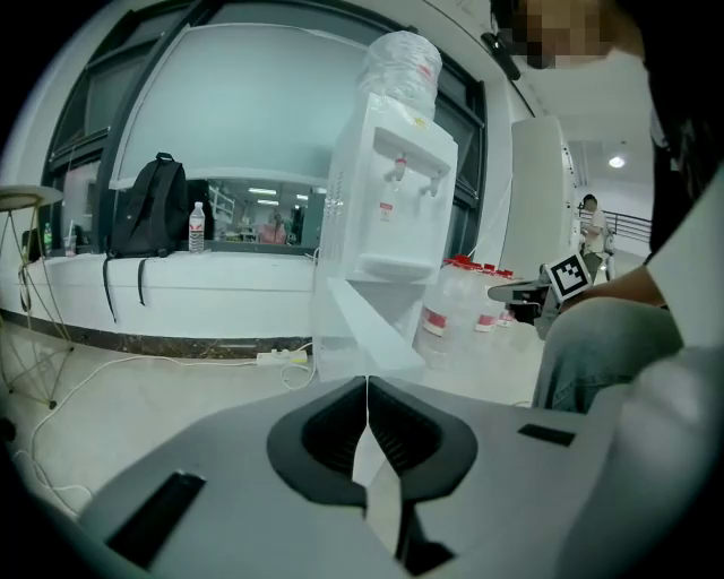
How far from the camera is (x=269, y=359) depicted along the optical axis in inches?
22.60

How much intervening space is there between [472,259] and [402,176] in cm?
133.1

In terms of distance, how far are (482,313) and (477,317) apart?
0.065 metres

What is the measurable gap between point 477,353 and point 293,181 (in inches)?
52.65

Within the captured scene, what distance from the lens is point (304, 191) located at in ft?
2.791

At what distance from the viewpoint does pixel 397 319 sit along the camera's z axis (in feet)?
1.700

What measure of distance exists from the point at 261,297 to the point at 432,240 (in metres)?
0.584

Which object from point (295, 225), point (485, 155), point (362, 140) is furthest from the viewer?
point (485, 155)

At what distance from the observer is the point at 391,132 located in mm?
293

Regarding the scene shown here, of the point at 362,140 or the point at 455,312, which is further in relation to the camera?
the point at 455,312

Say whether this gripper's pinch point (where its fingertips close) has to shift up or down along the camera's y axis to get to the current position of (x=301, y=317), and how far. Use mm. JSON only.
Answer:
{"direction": "down", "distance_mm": 50}

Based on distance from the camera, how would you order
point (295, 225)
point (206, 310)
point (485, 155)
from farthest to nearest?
point (485, 155) → point (295, 225) → point (206, 310)

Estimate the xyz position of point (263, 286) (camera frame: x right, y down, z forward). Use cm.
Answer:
(-34.9, -1.1, 54.0)

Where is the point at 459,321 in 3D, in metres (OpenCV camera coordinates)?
(0.406, 0.136, 0.667)

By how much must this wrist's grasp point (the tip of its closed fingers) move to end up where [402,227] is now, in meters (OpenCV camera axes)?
(0.087, -0.210, 0.300)

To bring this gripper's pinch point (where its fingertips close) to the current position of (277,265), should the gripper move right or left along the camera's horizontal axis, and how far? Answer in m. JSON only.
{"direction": "left", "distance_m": 0.304}

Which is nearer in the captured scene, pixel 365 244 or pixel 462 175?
pixel 365 244

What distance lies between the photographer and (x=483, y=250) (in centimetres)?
123.9

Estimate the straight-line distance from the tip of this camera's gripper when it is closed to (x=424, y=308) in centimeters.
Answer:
70.7

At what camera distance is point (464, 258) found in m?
0.701

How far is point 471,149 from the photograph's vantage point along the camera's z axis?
1.167m

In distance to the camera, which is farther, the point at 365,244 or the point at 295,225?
the point at 295,225

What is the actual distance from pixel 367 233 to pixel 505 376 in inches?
35.04

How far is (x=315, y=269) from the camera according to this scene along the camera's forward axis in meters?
0.603

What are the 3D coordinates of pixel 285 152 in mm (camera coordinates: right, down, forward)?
(-409, -720, 702)

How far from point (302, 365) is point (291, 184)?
2.902 feet

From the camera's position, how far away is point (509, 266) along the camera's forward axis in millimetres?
1057
